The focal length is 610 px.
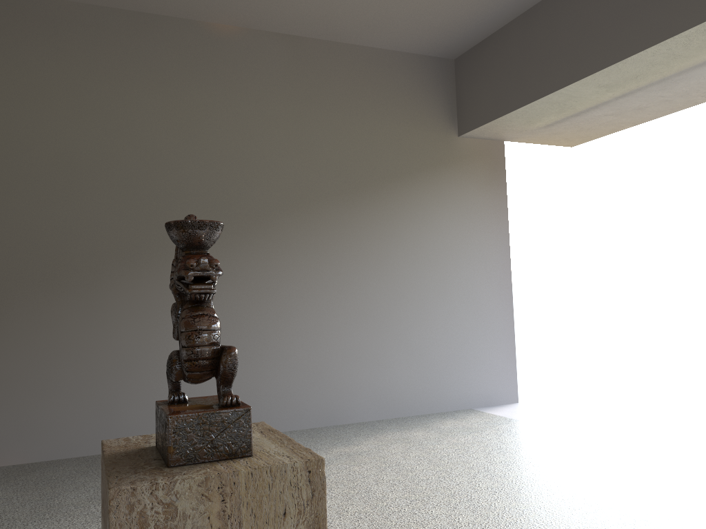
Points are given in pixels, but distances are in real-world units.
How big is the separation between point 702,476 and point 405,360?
2294 mm

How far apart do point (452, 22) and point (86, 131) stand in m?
2.74

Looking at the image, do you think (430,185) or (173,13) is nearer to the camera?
(173,13)

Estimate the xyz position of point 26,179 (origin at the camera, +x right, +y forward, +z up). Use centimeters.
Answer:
(-208, 390, 50)

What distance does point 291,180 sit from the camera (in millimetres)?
4627

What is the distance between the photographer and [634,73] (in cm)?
389

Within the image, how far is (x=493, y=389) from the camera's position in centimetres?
521

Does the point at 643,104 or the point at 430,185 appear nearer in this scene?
the point at 643,104

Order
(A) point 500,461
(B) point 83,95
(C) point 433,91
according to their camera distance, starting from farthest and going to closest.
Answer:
(C) point 433,91
(B) point 83,95
(A) point 500,461

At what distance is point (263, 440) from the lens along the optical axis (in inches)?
39.8

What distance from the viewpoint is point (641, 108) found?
4.64 m

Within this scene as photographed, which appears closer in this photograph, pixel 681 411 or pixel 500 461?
pixel 500 461

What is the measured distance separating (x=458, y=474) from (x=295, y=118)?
2.83 metres

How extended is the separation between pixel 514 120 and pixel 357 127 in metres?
1.25

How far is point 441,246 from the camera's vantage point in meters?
5.12

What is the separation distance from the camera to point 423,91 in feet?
17.0

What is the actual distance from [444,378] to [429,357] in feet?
0.75

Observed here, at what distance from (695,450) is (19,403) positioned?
4051 mm

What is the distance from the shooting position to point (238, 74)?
4521mm

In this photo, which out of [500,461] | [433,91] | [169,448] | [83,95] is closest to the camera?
[169,448]

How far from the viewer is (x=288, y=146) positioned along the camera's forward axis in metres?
4.64

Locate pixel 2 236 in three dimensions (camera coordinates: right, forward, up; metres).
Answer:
(-2.19, 3.82, 0.14)

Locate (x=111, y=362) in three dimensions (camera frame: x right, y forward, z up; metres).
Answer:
(-1.59, 4.01, -0.69)
